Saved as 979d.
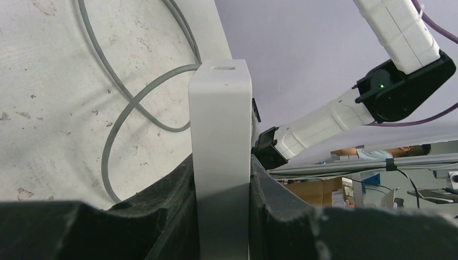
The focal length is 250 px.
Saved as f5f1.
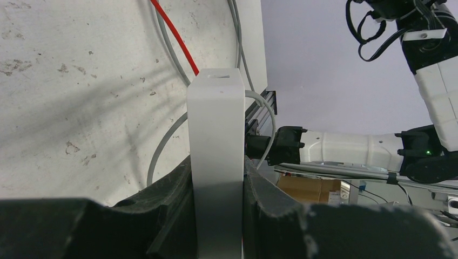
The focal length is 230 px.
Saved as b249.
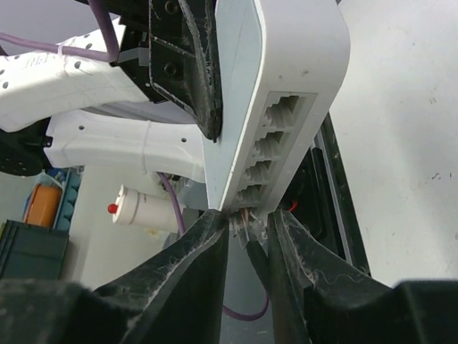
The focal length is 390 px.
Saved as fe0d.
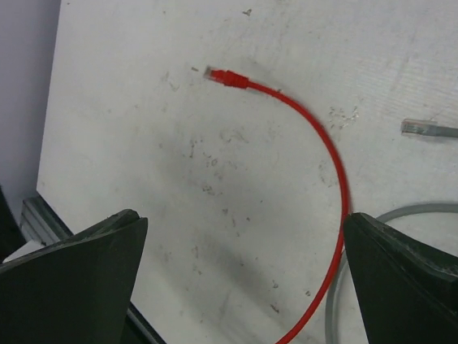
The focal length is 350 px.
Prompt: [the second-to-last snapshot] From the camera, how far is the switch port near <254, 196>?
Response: It's about 14.4cm away.

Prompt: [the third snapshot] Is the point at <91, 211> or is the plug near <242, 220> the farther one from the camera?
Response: The point at <91, 211> lies farther out.

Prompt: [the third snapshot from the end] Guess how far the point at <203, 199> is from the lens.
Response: I'd estimate 10.6cm.

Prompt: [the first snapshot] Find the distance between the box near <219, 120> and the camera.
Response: 9.0cm from the camera.

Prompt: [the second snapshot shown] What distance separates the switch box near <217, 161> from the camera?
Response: About 9.8cm from the camera.

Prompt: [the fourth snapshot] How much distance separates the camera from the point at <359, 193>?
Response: It's about 28.6cm away.

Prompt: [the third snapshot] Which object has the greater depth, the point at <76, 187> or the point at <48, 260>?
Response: Looks like the point at <76, 187>.

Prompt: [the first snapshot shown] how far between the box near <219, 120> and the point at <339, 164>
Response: Estimated: 88.8cm.

